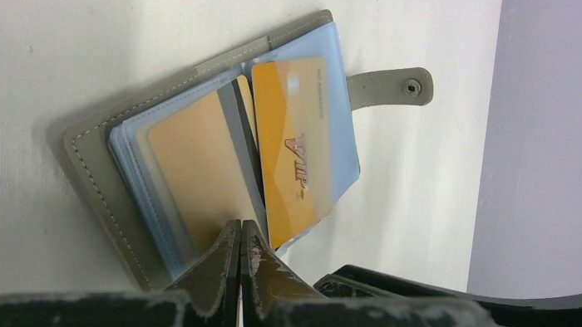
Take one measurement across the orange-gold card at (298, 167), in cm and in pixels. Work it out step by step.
Real size ~ 8.4 cm
Opposite edges: (287, 61), (305, 229)
Size in the image = sqrt((305 - 287)**2 + (229 - 61)**2) = 169 px
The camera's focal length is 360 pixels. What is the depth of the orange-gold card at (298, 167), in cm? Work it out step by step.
Distance = focal length * real size / size in the image = 360 * 8.4 / 169 = 17.9 cm
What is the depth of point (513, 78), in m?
0.538
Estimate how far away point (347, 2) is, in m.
0.210
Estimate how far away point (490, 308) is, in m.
0.161
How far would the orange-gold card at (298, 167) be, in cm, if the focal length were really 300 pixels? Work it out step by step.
Distance = focal length * real size / size in the image = 300 * 8.4 / 169 = 14.9 cm
